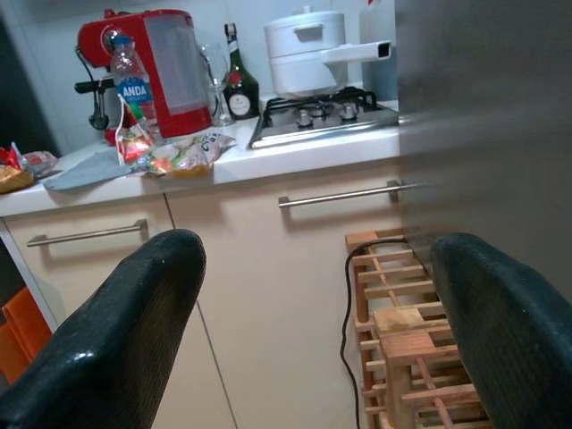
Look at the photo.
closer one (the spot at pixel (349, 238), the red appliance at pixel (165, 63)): the spot at pixel (349, 238)
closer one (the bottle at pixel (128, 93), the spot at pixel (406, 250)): the spot at pixel (406, 250)
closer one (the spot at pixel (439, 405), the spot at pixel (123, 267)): the spot at pixel (123, 267)
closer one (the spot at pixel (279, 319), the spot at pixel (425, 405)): the spot at pixel (425, 405)
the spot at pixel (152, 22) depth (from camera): 0.786 m
